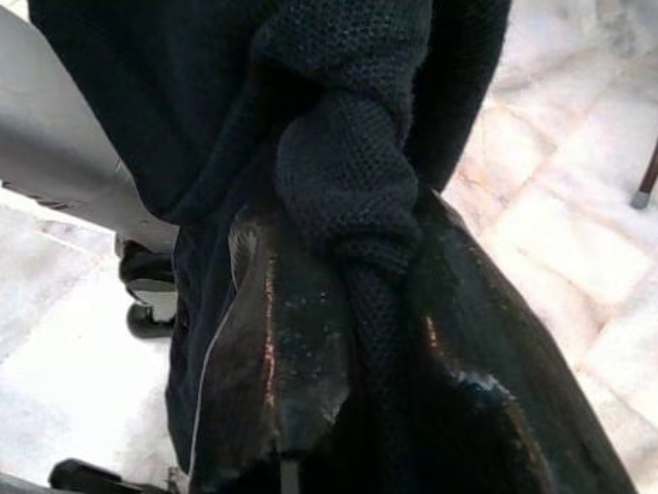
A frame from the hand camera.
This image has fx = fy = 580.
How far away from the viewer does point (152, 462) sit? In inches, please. 31.1
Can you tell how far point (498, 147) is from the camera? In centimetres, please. 104.5
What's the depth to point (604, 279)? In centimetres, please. 95.0
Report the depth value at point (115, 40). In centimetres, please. 10.8
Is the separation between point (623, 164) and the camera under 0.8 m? No
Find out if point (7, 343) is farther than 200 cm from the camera No
